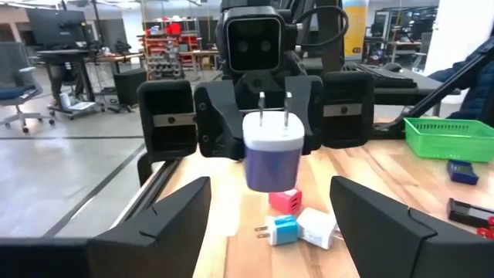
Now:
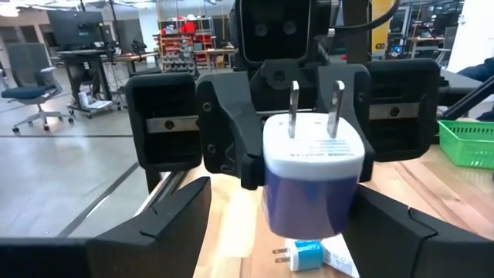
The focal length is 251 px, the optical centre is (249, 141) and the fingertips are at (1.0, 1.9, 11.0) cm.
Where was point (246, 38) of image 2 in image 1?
[232, 54]
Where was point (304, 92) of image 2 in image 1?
[275, 95]
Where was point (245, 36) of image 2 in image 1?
[231, 52]
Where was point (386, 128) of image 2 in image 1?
[338, 123]
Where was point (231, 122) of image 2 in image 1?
[221, 117]
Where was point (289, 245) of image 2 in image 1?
[268, 222]
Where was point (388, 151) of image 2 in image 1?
[338, 140]
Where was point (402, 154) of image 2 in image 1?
[350, 142]
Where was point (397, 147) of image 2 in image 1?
[345, 137]
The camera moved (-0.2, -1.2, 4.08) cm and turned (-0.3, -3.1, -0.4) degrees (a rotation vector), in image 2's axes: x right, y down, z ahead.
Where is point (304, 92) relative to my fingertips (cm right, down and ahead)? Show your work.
Match in image 1: (275, 95)
Lens distortion: small
Without the rotation = (275, 95) rotated by (0.3, 3.1, 0.4) degrees = (289, 94)
Disparity in x = 289 − 304 = -15 px
Pixels from centre = 289 − 249 = 40 px
Depth = (focal length × move right − pixels from centre × move ahead) ÷ disparity = (251 × (-0.2) − 40 × 4.08) ÷ (-15) = (-50.2 − 163.2) ÷ (-15) = -213.4 ÷ (-15) = 14.2 cm
Right of the camera = (x − centre x) × depth ÷ focal length = (304 − 249) × 14.2 ÷ 251 = 3.1 cm
Down from the camera = (y − centre y) × depth ÷ focal length = (92 − 141) × 14.2 ÷ 251 = -2.8 cm
Offset = (right, down, depth) − fingertips = (3.1, -2.8, 14.2) − (1.0, 1.9, 11.0) = (2.1, -4.7, 3.2) cm
Between the fingers? no
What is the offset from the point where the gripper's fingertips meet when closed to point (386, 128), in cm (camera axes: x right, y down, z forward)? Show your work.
Match in image 1: (338, 123)
Lens distortion: small
Without the rotation = (338, 123) rotated by (0.3, 3.1, 0.4) degrees = (354, 122)
Disparity in x = 354 − 386 = -32 px
Pixels from centre = 354 − 249 = 105 px
Depth = (focal length × move right − pixels from centre × move ahead) ÷ disparity = (251 × (-0.2) − 105 × 4.08) ÷ (-32) = (-50.2 − 428.4) ÷ (-32) = -478.6 ÷ (-32) = 15.0 cm
Right of the camera = (x − centre x) × depth ÷ focal length = (386 − 249) × 15.0 ÷ 251 = 8.2 cm
Down from the camera = (y − centre y) × depth ÷ focal length = (128 − 141) × 15.0 ÷ 251 = -0.8 cm
Offset = (right, down, depth) − fingertips = (8.2, -0.8, 15.0) − (1.0, 1.9, 11.0) = (7.2, -2.7, 4.0) cm
Between the fingers? no
